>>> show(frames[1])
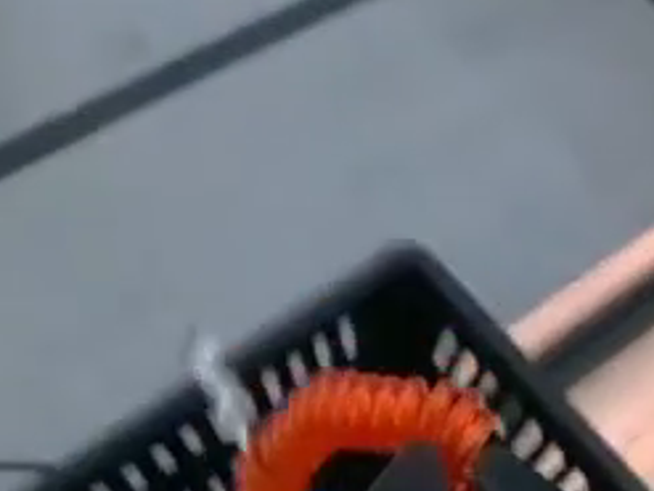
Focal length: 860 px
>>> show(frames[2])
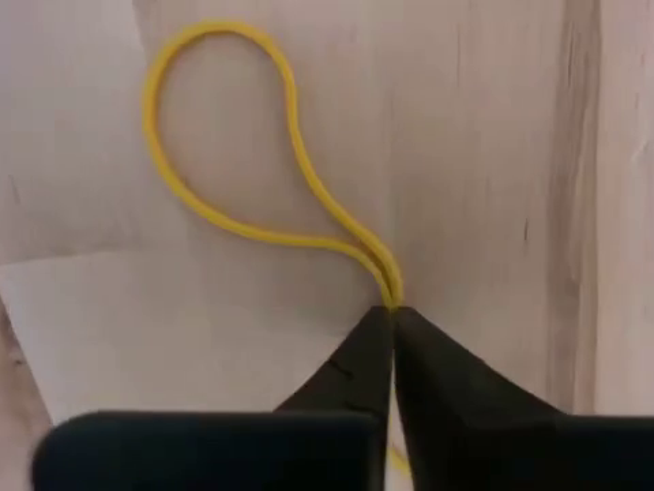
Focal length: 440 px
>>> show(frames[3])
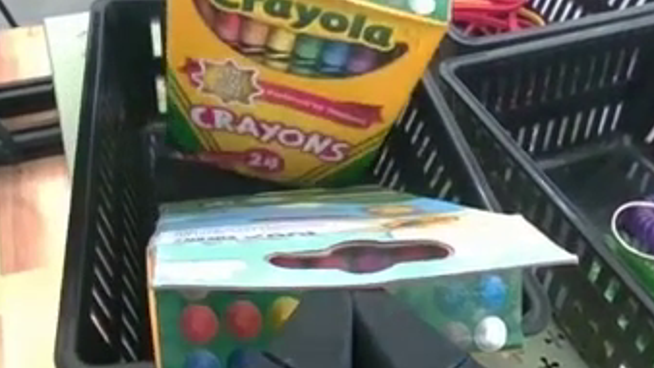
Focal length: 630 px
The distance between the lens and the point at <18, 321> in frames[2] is 0.11m.
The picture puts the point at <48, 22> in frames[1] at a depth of 1.78m.
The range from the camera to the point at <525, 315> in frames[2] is 0.11m.
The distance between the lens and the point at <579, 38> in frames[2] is 0.09m.
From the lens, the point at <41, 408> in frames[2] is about 0.11m away.
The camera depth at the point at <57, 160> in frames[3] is 0.45m.
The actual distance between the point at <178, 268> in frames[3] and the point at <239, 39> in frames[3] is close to 0.08m.
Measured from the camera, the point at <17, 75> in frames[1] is 1.70m away.
